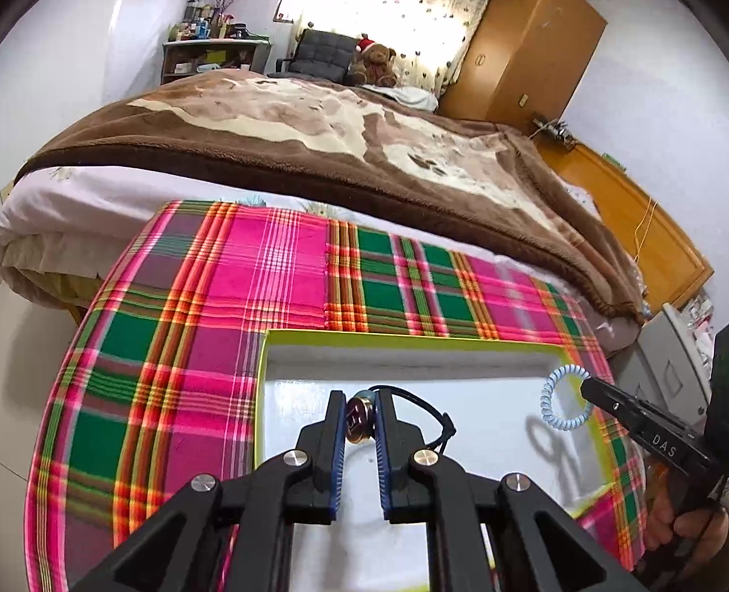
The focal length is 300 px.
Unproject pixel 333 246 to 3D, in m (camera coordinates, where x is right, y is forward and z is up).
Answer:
(-0.029, 0.285, 0.047)

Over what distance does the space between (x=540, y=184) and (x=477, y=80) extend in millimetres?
1140

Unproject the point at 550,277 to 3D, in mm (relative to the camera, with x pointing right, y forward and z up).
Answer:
(371, 523, 43)

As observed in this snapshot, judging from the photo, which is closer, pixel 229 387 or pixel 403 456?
pixel 403 456

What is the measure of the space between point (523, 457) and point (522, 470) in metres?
0.011

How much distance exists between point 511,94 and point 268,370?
208.3 centimetres

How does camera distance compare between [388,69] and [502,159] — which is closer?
[502,159]

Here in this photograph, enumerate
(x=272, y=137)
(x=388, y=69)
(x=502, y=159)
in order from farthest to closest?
(x=388, y=69) → (x=502, y=159) → (x=272, y=137)

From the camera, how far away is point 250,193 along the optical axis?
389mm

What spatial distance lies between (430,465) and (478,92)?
224.8 cm

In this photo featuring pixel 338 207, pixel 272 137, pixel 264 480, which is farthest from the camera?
pixel 272 137

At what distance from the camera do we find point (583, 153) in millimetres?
1270

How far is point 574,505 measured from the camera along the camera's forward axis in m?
0.164

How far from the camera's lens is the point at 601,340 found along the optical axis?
2.059ft

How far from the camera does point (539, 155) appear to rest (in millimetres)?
1373

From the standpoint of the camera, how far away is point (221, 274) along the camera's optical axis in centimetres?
22.1

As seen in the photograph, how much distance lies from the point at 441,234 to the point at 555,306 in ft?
0.684

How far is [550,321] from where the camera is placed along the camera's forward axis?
33.2 centimetres

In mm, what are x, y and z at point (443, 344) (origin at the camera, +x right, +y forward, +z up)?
(56, 208, -34)

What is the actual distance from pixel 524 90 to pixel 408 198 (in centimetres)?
179.8

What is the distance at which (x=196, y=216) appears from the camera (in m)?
0.257

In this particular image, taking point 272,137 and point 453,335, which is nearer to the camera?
point 453,335

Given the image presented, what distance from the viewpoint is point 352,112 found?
3.265 ft
